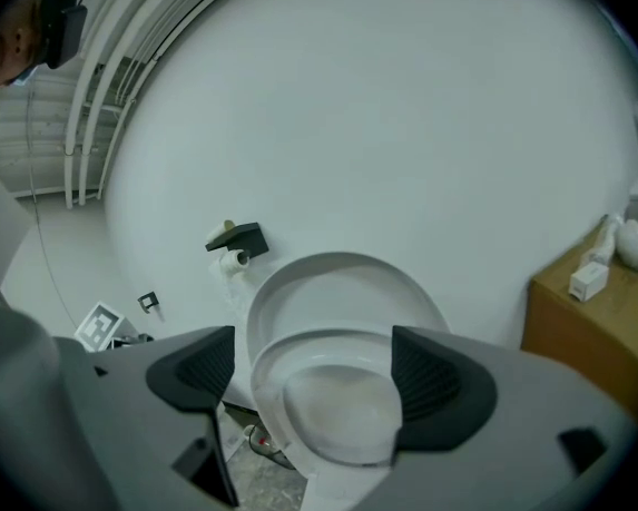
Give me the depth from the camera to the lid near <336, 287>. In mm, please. 267
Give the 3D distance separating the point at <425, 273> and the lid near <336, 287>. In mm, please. 275
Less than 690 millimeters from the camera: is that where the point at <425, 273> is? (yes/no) Yes
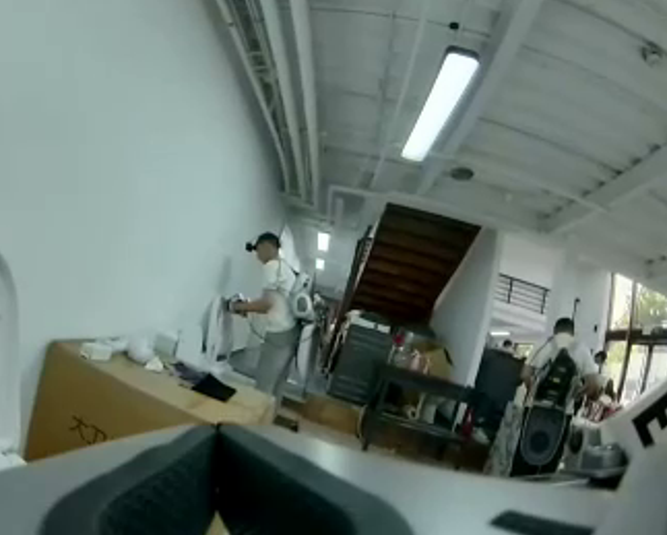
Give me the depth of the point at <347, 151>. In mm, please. 3397
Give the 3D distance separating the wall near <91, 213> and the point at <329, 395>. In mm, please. 3047
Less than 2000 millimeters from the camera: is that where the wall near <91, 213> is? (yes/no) Yes
